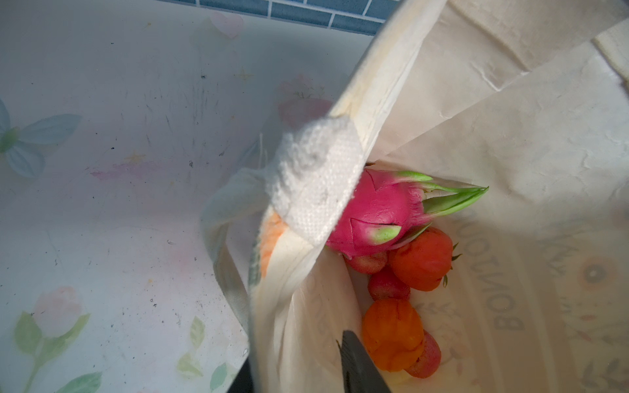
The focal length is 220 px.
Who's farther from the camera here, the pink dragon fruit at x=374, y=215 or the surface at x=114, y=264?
the surface at x=114, y=264

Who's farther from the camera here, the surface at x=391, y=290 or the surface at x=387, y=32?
the surface at x=391, y=290

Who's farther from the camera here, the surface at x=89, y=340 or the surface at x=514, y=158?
the surface at x=89, y=340

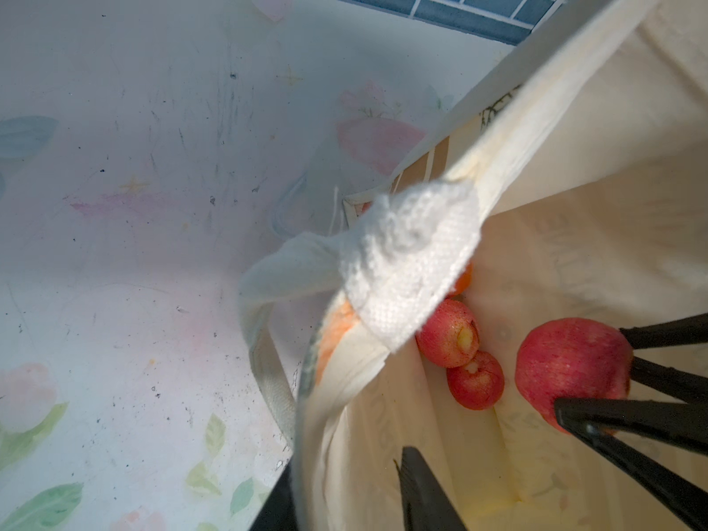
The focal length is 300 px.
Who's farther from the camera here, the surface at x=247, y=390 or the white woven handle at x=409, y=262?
the surface at x=247, y=390

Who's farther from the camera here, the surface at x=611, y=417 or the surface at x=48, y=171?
the surface at x=48, y=171

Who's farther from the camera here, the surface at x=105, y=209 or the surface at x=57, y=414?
the surface at x=105, y=209

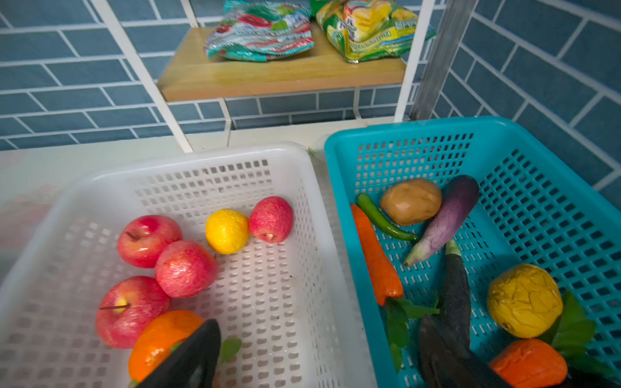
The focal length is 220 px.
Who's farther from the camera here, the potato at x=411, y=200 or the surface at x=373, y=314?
the potato at x=411, y=200

